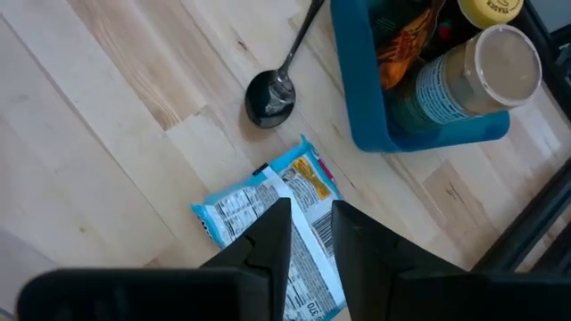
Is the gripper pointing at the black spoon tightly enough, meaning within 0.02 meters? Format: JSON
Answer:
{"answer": false}
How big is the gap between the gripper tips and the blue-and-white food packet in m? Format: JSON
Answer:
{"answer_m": 0.126}
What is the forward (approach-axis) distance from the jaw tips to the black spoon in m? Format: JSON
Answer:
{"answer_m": 0.153}
